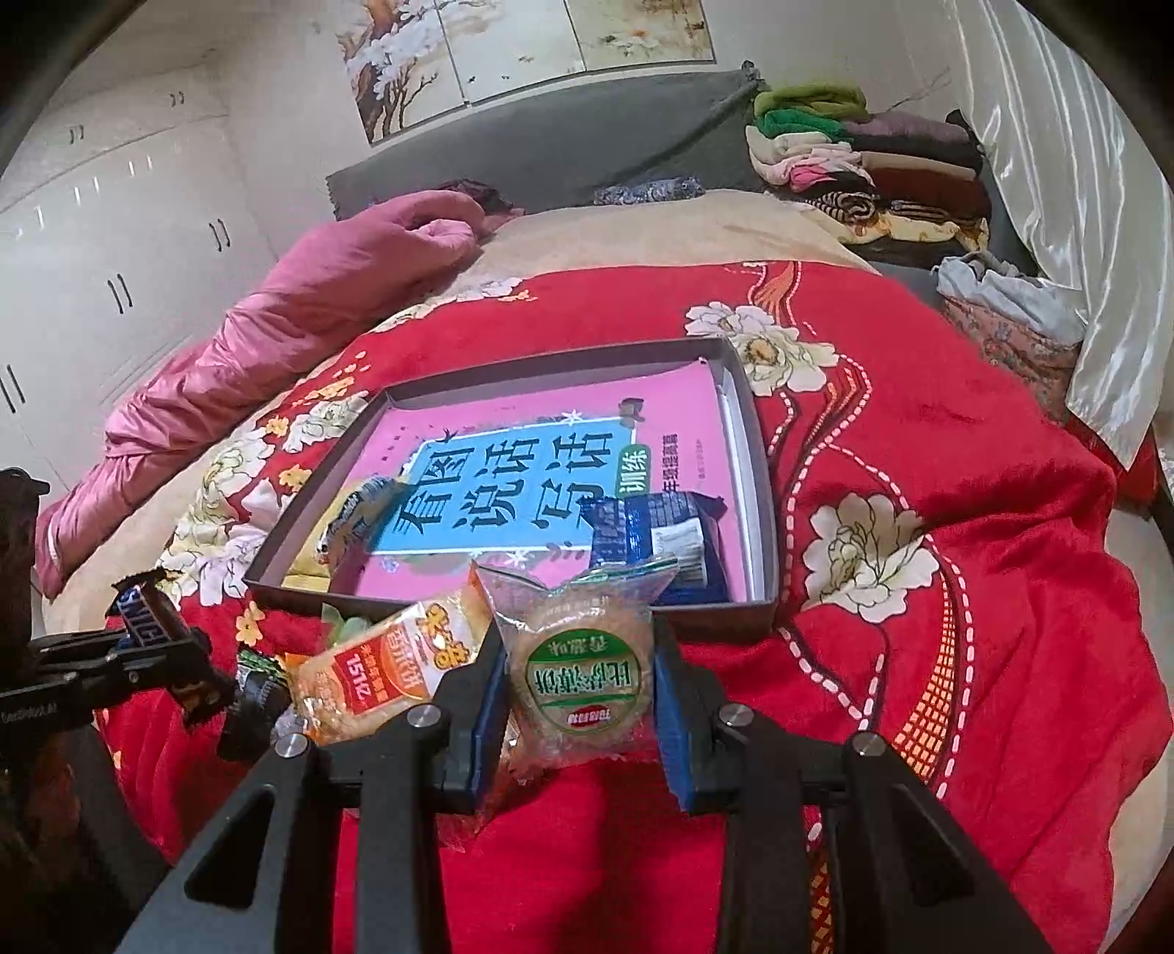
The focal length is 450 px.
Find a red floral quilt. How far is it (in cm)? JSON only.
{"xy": [955, 610], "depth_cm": 14.2}
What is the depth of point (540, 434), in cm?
30.5
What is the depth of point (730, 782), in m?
0.065
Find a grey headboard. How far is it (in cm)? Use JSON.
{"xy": [548, 147], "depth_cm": 146.9}
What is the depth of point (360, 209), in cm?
167.8
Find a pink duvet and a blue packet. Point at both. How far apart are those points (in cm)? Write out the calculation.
Pink duvet: pixel (348, 273), depth ≈ 65.7 cm
Blue packet: pixel (637, 528), depth ≈ 19.5 cm
Difference in the image plane ≈ 63.2 cm
Depth difference = 65.7 − 19.5 = 46.2 cm
Distance = √(difference in the image plane² + depth difference²) = √(63.2² + 46.2²) = 78.3 cm
